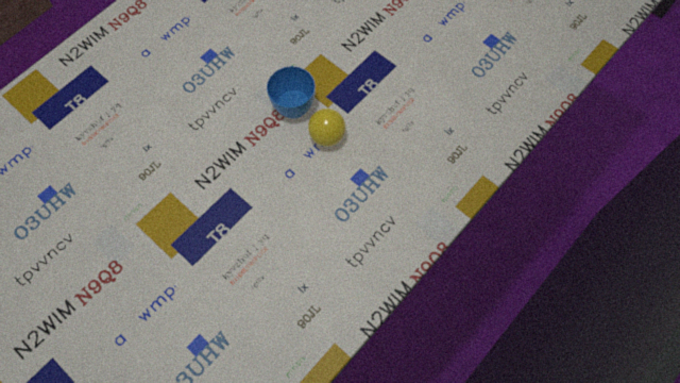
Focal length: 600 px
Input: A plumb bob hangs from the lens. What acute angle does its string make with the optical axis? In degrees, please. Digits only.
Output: 23
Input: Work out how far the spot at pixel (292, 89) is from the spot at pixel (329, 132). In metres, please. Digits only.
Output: 0.15
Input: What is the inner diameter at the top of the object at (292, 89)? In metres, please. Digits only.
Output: 0.08
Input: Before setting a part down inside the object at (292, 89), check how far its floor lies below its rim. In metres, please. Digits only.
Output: 0.06
